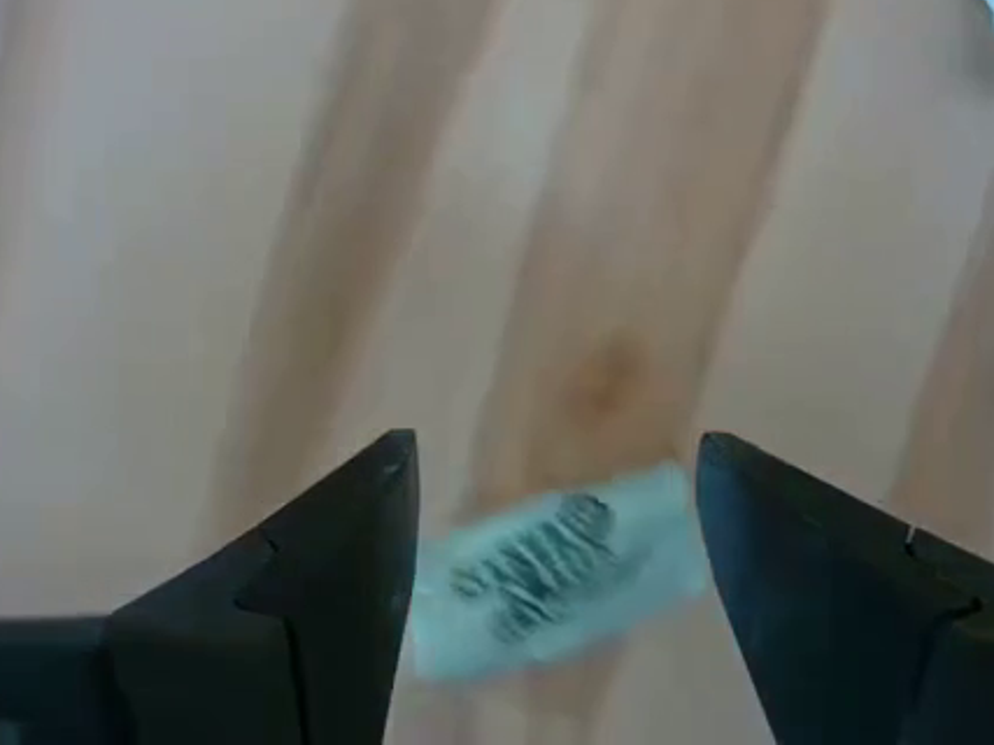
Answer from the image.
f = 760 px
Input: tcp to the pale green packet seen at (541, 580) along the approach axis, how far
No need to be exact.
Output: 2 centimetres more.
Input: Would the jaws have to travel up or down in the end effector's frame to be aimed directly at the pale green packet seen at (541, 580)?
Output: Go down.
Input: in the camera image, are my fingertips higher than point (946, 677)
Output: Yes.
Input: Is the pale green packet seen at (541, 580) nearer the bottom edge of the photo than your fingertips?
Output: Yes.
